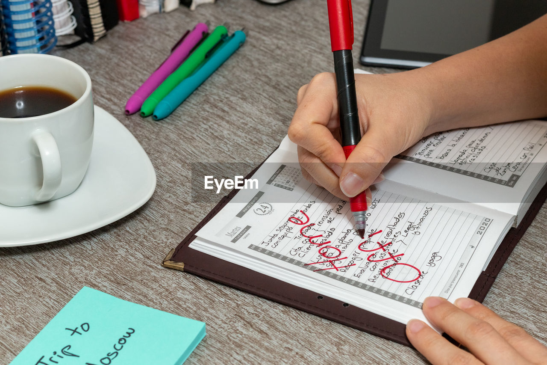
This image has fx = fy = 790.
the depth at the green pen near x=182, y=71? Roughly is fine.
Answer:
55 centimetres
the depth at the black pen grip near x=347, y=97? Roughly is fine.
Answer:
44 centimetres
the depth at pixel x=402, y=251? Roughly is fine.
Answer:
42 centimetres
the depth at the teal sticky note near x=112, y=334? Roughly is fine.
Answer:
39 centimetres
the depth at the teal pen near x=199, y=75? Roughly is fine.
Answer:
55 centimetres
